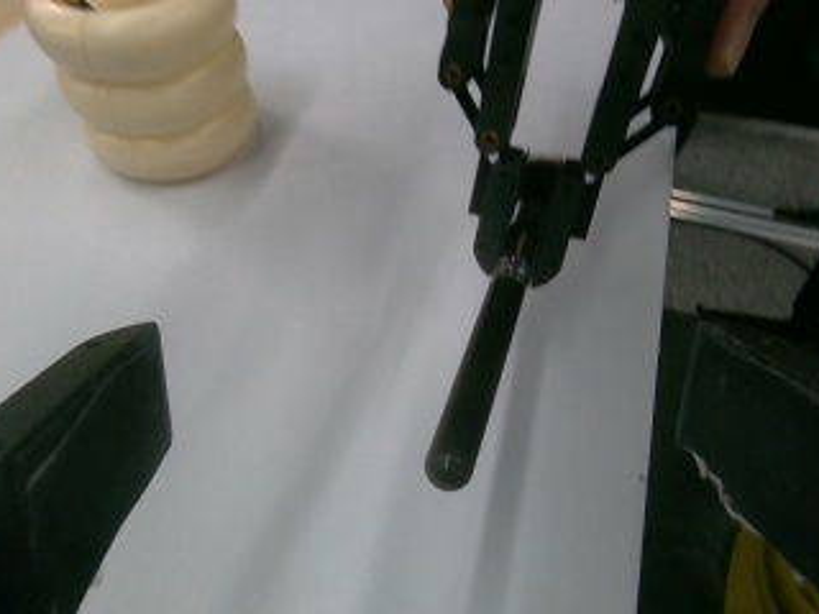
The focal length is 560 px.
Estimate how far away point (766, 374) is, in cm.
7.5
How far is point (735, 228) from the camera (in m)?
1.005
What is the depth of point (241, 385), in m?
0.251
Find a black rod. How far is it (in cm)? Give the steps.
Location: (479, 377)
Edges: (455, 377), (494, 390)
Apparent size = sqrt((494 - 455)**2 + (390 - 377)**2) = 41 px
Physical size ~ 1.1 cm
Depth = focal length * physical size / apparent size = 560 * 1.1 / 41 = 15.0 cm
